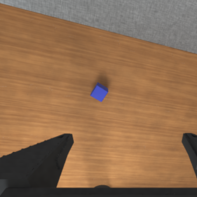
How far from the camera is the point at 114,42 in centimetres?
36.1

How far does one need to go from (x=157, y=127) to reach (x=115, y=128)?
148 mm

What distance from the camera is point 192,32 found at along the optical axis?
2.763ft

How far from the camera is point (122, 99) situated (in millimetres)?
415

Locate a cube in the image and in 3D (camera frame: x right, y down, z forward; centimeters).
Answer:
(99, 92), at (0.8, -1.7, 37.5)

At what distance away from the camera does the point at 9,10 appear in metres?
0.359

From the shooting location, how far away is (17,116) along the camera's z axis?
1.492 ft

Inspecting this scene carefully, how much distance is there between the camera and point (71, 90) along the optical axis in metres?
0.416

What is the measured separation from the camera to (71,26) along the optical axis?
35.8 cm

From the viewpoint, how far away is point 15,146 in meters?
0.491

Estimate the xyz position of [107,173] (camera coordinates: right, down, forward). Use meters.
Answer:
(0.042, 0.291, 0.521)

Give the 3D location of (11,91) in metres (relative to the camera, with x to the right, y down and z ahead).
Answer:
(-0.231, -0.019, 0.429)
